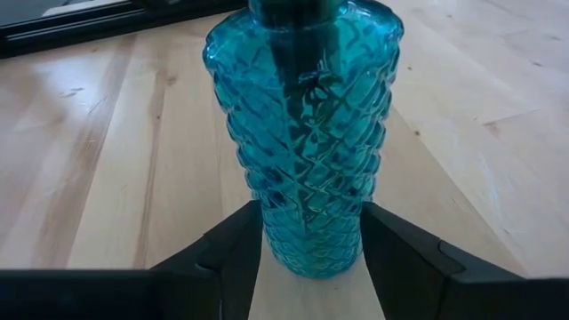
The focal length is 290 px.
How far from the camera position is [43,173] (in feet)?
0.71

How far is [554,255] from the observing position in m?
0.14

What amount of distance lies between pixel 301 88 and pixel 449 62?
0.24 m

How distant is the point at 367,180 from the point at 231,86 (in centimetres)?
5.8

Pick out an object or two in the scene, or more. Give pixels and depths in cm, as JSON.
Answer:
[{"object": "blue vase", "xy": [305, 133], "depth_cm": 7.8}]

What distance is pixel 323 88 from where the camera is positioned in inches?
2.75

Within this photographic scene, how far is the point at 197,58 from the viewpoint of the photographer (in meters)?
0.31

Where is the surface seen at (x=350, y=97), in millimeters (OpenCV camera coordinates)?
(17, -17, 74)

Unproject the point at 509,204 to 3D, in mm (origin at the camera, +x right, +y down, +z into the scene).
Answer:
(124, 24, 156)

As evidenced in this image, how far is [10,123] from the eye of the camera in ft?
0.89

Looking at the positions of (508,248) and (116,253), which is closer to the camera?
(508,248)

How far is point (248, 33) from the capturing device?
6.9cm

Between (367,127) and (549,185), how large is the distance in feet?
0.50

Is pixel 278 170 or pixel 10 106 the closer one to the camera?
pixel 278 170

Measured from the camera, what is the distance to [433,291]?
0.200 ft

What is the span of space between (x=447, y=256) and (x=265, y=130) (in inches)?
2.13

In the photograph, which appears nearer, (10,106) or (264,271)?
(264,271)

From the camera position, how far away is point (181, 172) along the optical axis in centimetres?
20.2
